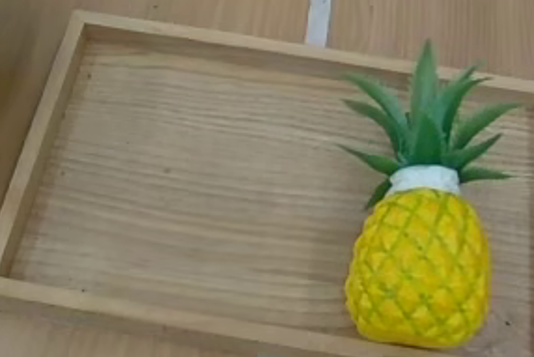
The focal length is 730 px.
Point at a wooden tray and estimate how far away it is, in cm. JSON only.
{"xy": [183, 202], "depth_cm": 35.0}
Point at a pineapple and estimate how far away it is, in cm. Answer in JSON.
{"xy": [417, 288], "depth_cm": 27.6}
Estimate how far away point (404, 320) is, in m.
0.277
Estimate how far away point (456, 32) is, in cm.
41.3
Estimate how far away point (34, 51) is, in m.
0.399
